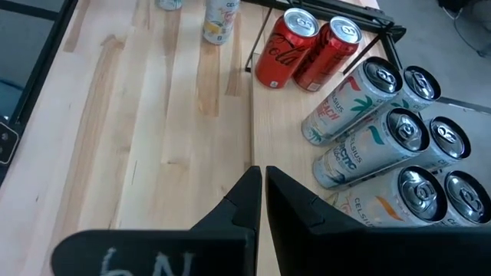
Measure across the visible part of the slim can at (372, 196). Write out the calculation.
Physical span ≈ 12.6 cm
Opposite edges: (330, 196), (444, 196)
Apparent span = 444 - 330 = 114 px
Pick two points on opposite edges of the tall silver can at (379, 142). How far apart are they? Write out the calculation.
Physical span ≈ 16.0 cm
Opposite edges: (313, 171), (424, 124)
Apparent span = √((424 - 313)² + (171 - 124)²) = 121 px
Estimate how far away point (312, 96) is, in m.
0.462
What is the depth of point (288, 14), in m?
0.351
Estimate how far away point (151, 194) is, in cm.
35.6
